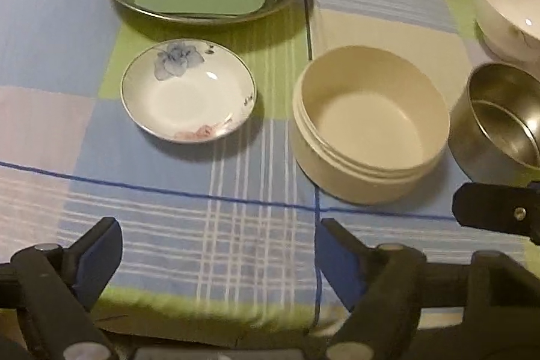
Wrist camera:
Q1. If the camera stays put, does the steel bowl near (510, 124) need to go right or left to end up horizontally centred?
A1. left

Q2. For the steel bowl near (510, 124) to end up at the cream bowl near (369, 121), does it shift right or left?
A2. left

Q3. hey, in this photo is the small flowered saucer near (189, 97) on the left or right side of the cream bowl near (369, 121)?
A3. left

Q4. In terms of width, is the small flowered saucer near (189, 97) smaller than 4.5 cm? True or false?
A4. false

